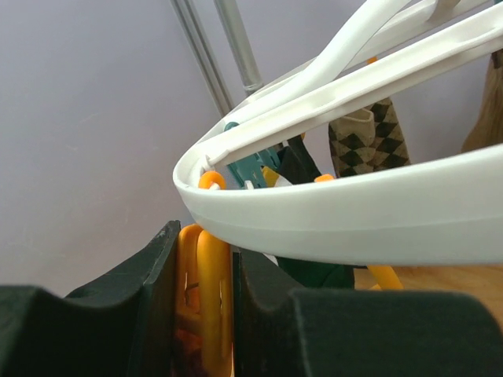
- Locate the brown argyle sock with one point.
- (369, 141)
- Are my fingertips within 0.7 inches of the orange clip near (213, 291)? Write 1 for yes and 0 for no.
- 0
